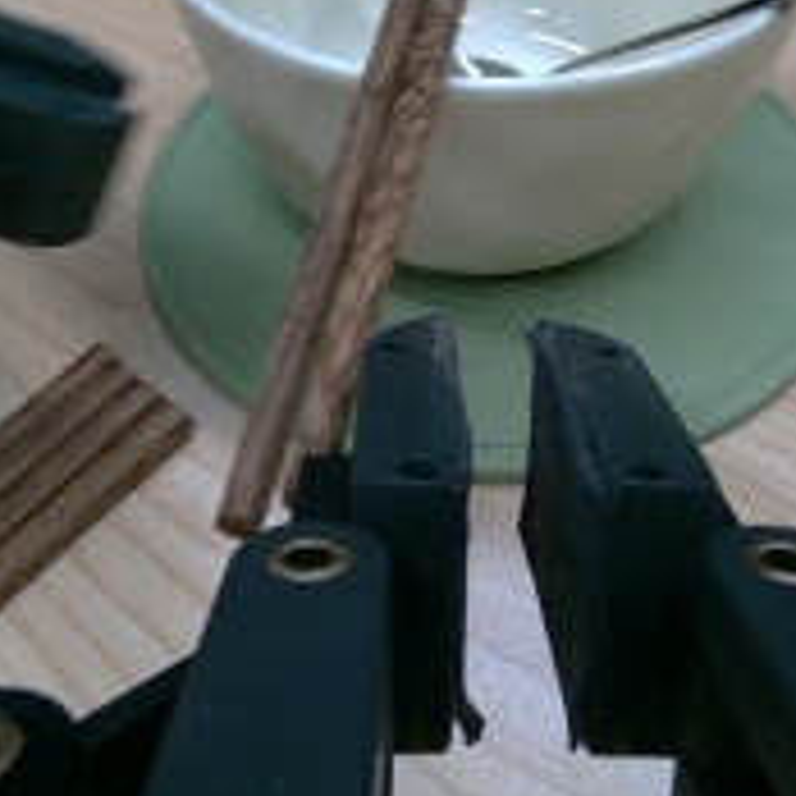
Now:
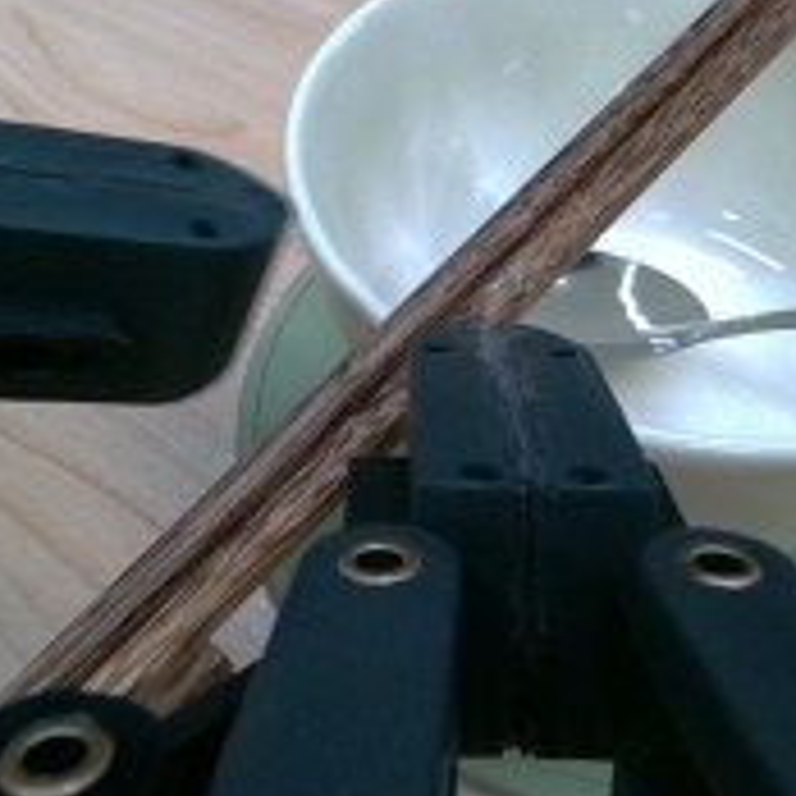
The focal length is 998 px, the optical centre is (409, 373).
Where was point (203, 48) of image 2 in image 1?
out of view
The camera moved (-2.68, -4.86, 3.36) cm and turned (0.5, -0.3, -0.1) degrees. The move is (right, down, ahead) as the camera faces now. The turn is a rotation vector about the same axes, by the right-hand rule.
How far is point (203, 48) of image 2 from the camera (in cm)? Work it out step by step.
In image 1: out of view, so can't triangulate
Depth ≈ 29.1 cm
